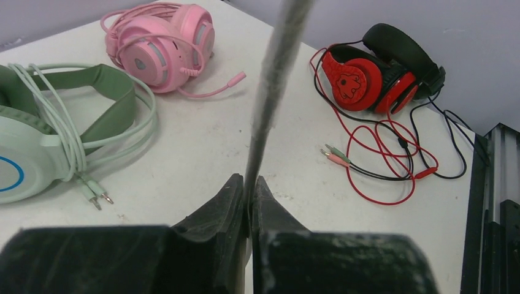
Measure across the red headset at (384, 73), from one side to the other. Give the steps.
True span: about 15.1 cm
Edges: (366, 33), (400, 109)
Apparent span = sqrt((400 - 366)^2 + (109 - 33)^2) = 83 px
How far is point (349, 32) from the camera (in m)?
0.588
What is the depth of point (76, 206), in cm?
28.4
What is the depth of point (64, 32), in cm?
45.2
